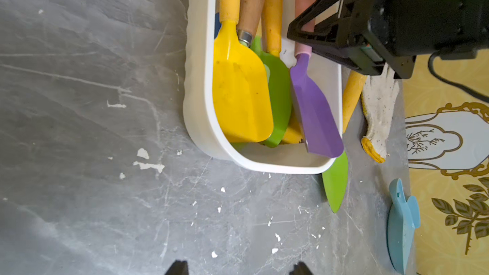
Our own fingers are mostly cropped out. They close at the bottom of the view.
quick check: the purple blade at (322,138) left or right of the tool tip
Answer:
Right
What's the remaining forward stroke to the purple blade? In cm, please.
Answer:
13.8 centimeters
